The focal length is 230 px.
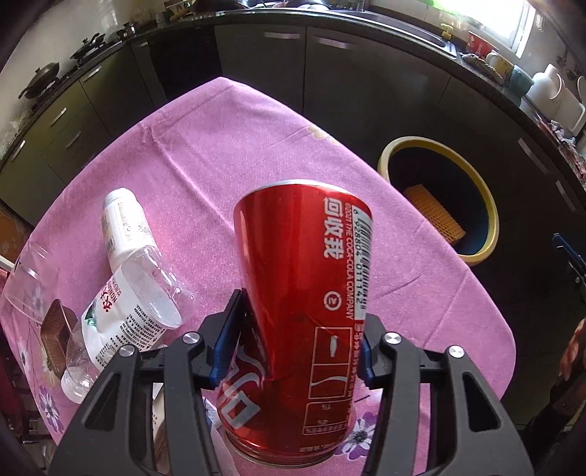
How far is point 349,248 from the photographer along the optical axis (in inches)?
3.13

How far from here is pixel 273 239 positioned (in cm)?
7.9

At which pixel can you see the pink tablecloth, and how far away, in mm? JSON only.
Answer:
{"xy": [220, 154], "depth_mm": 230}

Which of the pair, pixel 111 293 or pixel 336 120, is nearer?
pixel 111 293

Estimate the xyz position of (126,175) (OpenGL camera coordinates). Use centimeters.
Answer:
(-20.7, 8.1, -22.0)

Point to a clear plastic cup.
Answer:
[33,278]

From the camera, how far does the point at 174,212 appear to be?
0.199 m

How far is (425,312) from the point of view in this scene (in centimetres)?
16.1

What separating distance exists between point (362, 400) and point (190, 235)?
20.0 centimetres

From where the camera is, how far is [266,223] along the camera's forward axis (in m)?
0.081

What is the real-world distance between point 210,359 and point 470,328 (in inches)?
8.67

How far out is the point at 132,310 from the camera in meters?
0.105

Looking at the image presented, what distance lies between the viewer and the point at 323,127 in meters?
0.726

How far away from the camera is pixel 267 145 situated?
235mm

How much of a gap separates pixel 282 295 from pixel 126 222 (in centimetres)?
15.0

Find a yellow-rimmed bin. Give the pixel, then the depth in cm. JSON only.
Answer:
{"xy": [440, 198], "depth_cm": 38.0}

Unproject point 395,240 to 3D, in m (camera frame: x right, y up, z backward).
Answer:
(0.094, 0.000, -0.188)

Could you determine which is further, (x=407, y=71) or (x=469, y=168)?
(x=407, y=71)

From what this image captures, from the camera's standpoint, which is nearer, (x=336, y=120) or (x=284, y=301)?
(x=284, y=301)

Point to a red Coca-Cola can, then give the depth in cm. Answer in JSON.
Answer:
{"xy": [304, 293], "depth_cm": 7.3}

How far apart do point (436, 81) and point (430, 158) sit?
25.8cm

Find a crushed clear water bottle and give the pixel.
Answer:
(125,311)

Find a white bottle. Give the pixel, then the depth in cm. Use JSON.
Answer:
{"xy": [123, 223], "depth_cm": 14.3}
